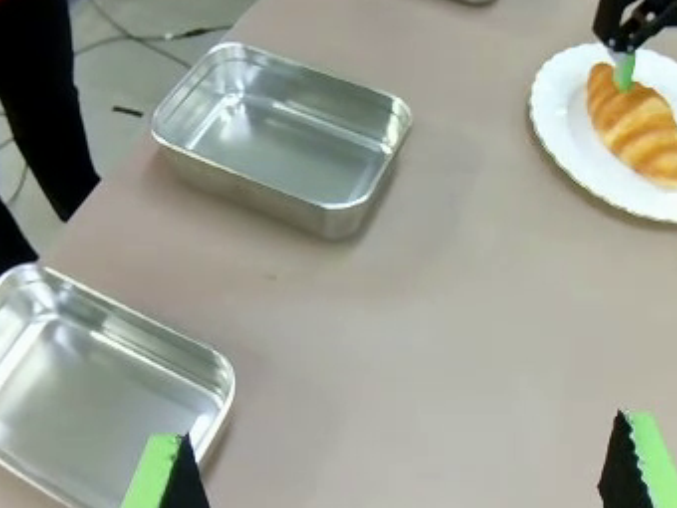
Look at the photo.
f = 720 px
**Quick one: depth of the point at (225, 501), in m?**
About 0.434 meters.

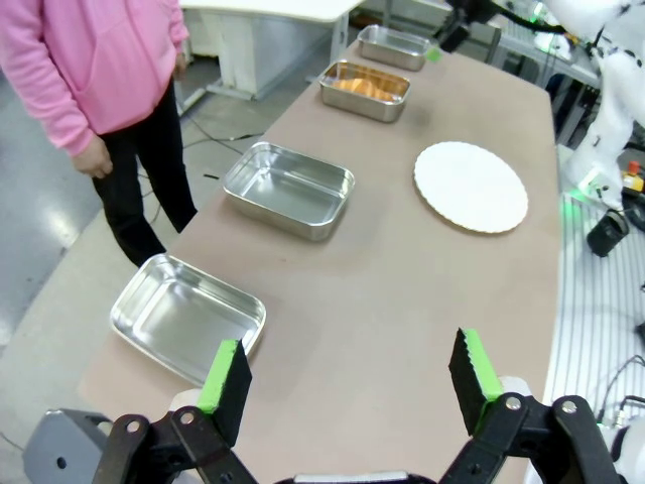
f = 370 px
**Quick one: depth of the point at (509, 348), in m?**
About 0.466 meters.

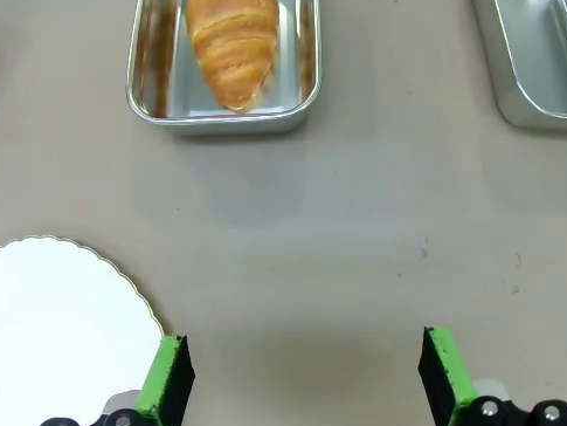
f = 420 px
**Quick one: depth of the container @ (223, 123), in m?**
About 0.266 meters.

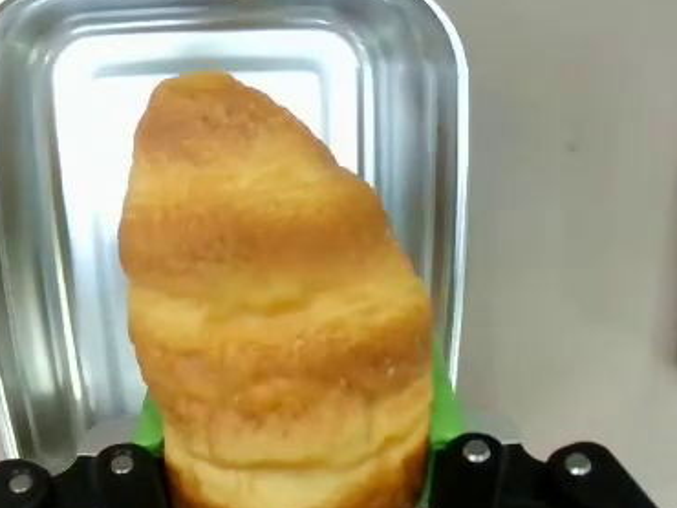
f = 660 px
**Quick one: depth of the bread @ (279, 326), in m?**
About 0.099 meters.

